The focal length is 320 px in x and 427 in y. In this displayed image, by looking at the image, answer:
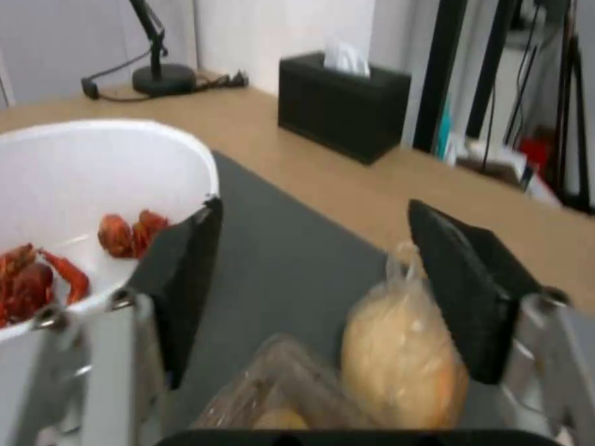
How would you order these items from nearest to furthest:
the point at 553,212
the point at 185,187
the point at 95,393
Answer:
the point at 95,393
the point at 185,187
the point at 553,212

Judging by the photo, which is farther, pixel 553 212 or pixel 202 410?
pixel 553 212

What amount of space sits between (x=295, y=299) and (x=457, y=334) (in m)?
0.210

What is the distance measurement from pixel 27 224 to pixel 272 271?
0.231 meters

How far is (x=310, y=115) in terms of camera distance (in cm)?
58.2

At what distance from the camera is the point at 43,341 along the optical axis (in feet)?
0.222

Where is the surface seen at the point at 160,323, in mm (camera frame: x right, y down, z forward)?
(-35, 19, 80)

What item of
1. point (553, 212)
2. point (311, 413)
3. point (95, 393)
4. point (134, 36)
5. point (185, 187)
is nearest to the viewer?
point (95, 393)

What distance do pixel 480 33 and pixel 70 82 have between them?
1275 millimetres

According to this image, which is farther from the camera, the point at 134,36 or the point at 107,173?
the point at 134,36

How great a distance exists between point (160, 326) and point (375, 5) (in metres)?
0.645

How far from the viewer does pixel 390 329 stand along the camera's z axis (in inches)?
8.27

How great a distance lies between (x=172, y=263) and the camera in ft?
0.291

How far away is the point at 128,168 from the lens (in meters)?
0.321

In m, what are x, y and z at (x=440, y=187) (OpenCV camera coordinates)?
(0.218, -0.041, 0.490)

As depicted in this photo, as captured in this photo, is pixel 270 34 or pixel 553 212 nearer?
pixel 553 212

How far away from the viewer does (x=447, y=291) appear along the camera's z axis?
0.105 metres

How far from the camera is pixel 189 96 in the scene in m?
0.712

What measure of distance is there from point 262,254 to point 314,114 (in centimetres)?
29.8

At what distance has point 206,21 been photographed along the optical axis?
0.869m

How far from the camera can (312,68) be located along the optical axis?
0.552 m

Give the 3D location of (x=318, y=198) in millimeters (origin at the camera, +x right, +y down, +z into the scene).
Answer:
(28, -26, 439)

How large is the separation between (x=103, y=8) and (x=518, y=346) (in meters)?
1.059
